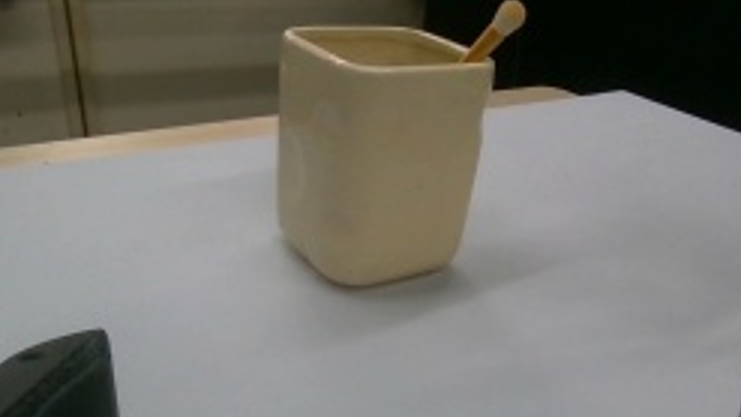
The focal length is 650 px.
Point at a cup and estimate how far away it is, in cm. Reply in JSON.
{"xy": [382, 97], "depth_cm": 26.9}
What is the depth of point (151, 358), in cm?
27.2
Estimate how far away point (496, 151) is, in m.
0.521
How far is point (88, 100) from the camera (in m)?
1.421
